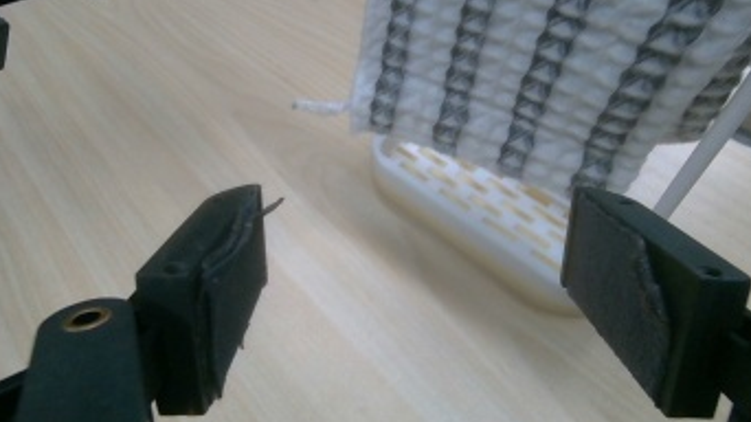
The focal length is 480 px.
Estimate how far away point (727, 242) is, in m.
0.278
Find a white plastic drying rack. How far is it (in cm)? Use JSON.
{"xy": [495, 216], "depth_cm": 27.6}
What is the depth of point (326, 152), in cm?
32.5
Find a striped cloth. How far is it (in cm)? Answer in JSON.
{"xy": [563, 34], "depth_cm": 17.7}
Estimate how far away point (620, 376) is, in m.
0.228
